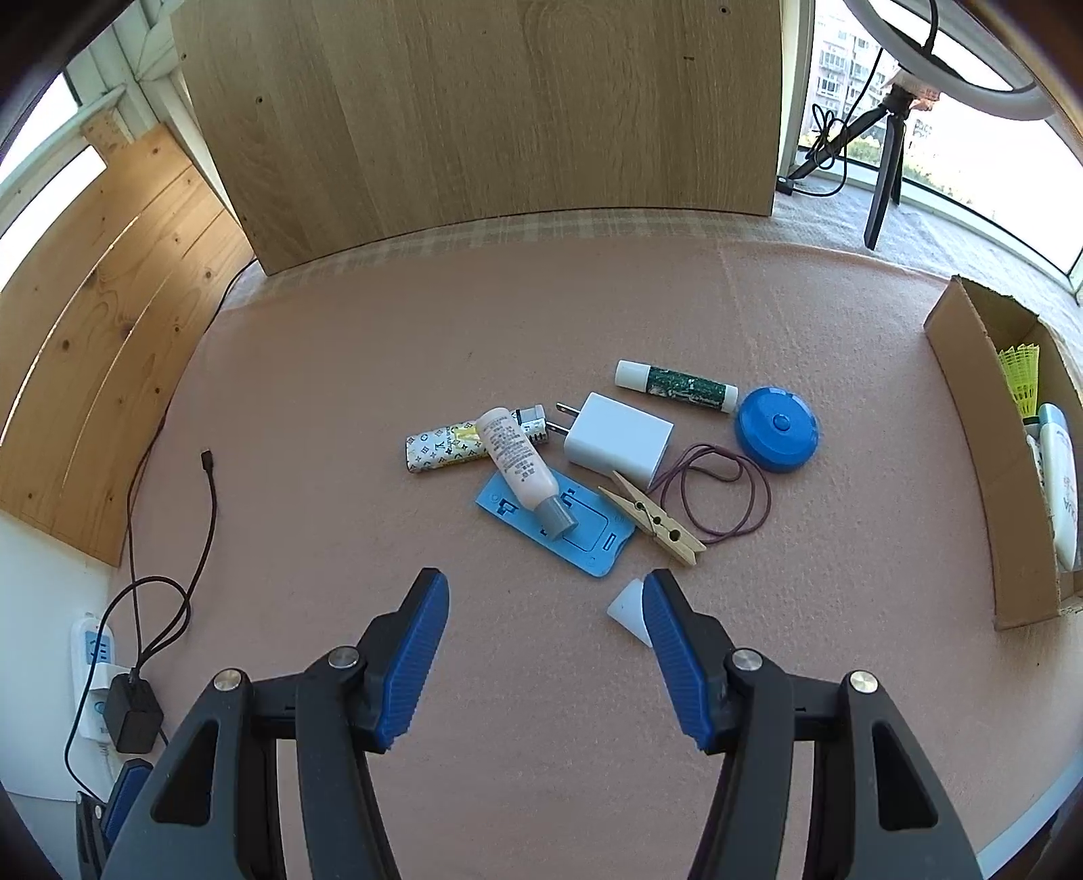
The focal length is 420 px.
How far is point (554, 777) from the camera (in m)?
0.16
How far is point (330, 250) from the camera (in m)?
0.36
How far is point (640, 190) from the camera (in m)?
0.30
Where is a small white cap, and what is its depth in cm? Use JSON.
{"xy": [625, 602], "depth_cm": 18.1}
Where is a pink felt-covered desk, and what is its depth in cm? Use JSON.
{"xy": [541, 325], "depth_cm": 27.0}
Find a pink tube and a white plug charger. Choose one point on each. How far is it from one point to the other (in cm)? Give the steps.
Pink tube: pixel (521, 466), depth ≈ 19.8 cm
White plug charger: pixel (620, 433), depth ≈ 20.4 cm
Offset across the image ≈ 5.1 cm
Depth offset = 20.4 - 19.8 = 0.6 cm
Total distance = √(offset across the image² + depth offset²) = √(5.1² + 0.6²) = 5.1 cm
